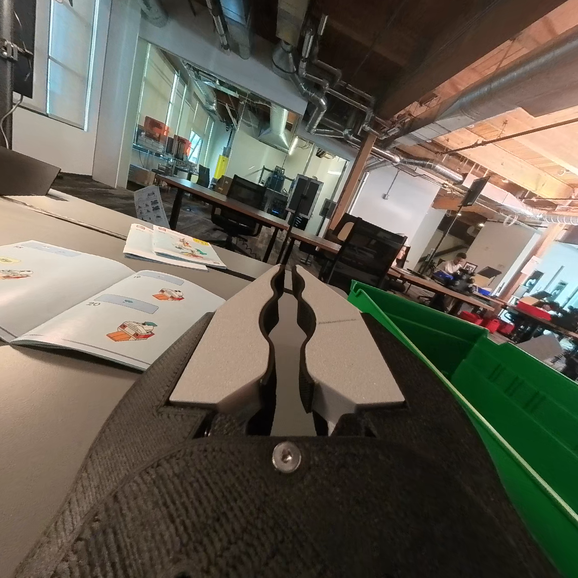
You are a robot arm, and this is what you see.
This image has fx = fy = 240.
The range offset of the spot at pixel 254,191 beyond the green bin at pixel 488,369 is 280.4 cm.
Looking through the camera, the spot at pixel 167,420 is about 6.1 cm away.
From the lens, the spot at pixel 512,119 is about 347.0 cm away.
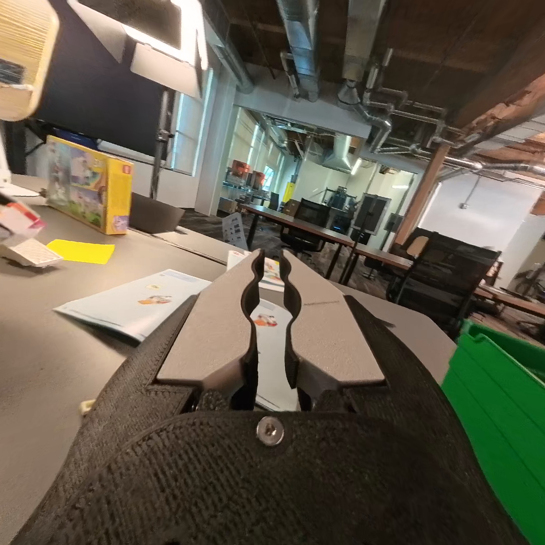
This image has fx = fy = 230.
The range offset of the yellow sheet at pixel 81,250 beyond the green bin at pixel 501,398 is 17.5 cm.
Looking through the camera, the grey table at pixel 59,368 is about 16.9 cm away.
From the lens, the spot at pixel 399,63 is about 334.9 cm away.
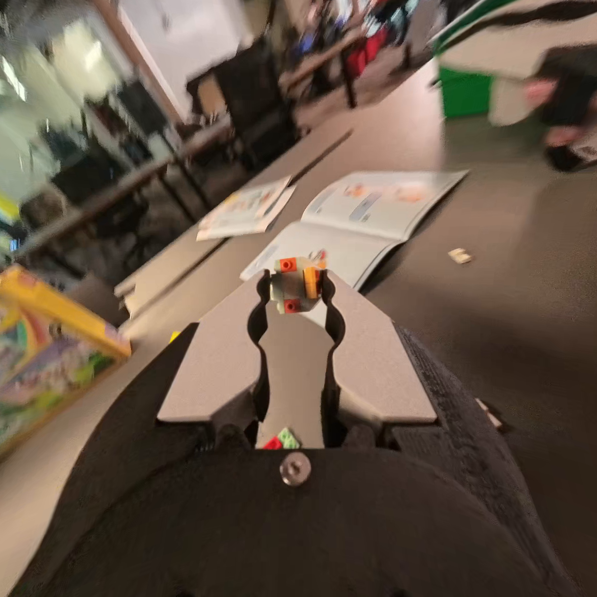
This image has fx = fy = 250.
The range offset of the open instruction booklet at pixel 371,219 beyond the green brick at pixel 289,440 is 12.1 cm.
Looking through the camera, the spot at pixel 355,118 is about 59.0 cm away.
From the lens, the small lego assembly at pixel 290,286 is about 14.5 cm away.
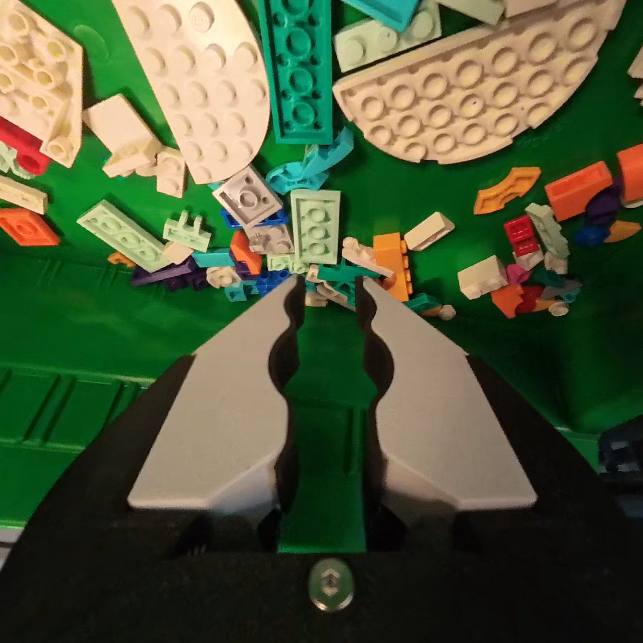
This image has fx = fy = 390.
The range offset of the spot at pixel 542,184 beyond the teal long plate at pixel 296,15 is 3.5 cm.
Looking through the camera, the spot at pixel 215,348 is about 9.9 cm away.
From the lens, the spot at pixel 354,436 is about 15.0 cm away.
